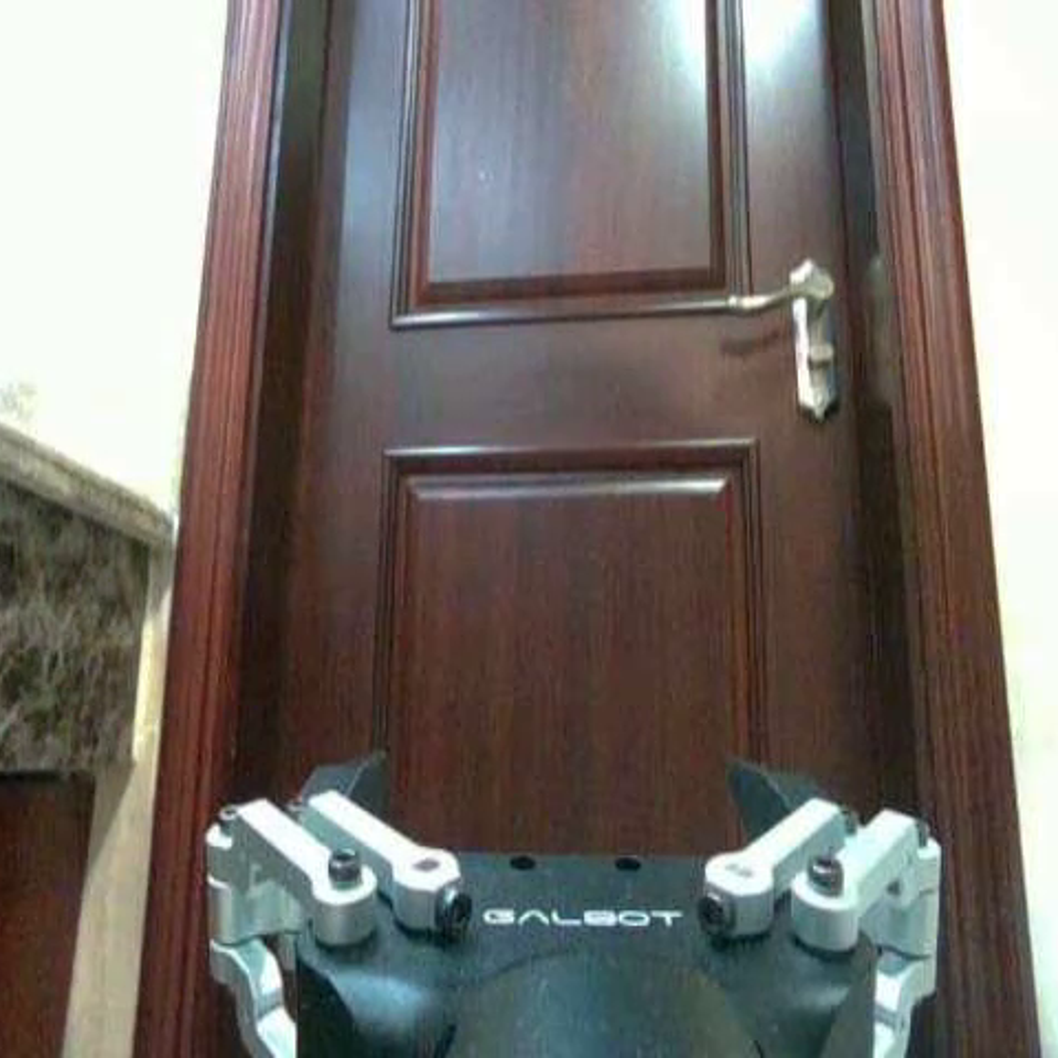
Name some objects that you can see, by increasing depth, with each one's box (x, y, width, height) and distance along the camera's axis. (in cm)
- brown wooden door: [242, 0, 635, 853]; 86.8 cm
- silver door handle: [723, 260, 117, 161]; 87.0 cm

